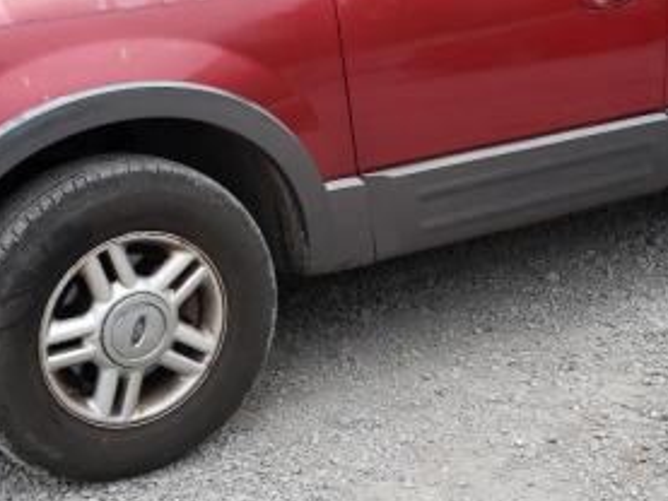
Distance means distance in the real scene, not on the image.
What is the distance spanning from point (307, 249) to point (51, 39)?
889 millimetres

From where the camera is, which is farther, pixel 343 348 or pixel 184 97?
pixel 343 348

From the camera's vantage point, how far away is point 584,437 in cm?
331

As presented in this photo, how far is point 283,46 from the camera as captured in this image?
10.3ft

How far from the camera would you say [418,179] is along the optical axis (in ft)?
11.2

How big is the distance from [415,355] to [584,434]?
657mm

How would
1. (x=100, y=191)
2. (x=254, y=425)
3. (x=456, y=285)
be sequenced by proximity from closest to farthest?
(x=100, y=191) → (x=254, y=425) → (x=456, y=285)

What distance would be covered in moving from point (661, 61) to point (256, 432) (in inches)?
65.3

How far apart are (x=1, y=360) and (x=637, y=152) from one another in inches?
79.6

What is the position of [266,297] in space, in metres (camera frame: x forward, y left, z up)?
(3.20, 0.17, -0.12)

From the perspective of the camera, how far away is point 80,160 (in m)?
2.97

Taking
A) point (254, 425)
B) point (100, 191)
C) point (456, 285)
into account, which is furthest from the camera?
point (456, 285)

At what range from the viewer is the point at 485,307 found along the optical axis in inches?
164

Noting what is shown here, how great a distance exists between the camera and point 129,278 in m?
3.00

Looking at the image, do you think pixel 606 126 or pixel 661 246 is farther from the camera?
pixel 661 246

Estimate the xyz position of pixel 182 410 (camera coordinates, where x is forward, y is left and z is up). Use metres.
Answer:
(3.13, 0.37, -0.39)

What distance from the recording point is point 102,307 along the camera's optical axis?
9.71 feet

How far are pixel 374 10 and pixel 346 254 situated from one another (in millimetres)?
640

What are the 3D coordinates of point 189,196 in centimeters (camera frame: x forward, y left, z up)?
(301, 34, 13)

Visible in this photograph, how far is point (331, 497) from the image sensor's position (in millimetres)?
3055

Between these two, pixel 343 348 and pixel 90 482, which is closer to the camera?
pixel 90 482

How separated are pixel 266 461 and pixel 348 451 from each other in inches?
8.3

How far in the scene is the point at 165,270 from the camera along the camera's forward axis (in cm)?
303
